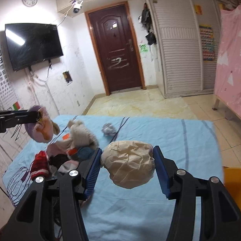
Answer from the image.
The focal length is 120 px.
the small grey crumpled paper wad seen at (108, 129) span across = 3.1 cm
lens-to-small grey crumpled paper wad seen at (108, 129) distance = 29.1 cm
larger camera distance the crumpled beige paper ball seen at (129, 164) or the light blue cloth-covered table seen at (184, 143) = the light blue cloth-covered table
